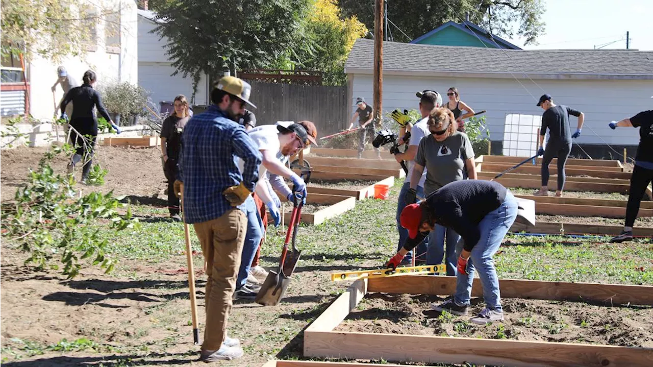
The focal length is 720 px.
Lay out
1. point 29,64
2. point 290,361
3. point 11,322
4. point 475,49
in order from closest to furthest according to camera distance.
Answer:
point 290,361, point 11,322, point 29,64, point 475,49

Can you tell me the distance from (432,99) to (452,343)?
3.03 meters

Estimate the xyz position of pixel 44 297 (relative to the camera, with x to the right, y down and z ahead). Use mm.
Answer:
(-2446, 990, 6254)

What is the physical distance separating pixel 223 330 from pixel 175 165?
5.69 m

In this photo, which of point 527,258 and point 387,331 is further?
point 527,258

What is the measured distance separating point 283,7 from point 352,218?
72.3 ft

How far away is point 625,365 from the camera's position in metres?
4.75

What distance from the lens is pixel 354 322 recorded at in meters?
5.94

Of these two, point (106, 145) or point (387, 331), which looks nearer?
point (387, 331)

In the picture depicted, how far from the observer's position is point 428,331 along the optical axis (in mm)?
5691

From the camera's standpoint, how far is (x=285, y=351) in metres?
5.12

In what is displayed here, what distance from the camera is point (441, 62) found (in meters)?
25.3

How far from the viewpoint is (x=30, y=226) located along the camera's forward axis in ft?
21.2

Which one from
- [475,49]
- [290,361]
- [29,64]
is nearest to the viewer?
[290,361]

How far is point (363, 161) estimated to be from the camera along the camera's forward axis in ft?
56.2

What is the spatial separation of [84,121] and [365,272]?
21.7ft

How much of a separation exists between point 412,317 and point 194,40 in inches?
1049

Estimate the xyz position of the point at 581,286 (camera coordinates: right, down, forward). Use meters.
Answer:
(2.33, 0.94, 6.59)

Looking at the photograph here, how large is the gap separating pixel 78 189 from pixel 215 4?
24177 millimetres

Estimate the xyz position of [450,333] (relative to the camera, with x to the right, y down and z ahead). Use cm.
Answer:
(96, 116, 561)

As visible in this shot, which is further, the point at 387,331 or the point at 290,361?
the point at 387,331

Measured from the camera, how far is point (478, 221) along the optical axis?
18.4ft

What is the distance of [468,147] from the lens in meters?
6.48
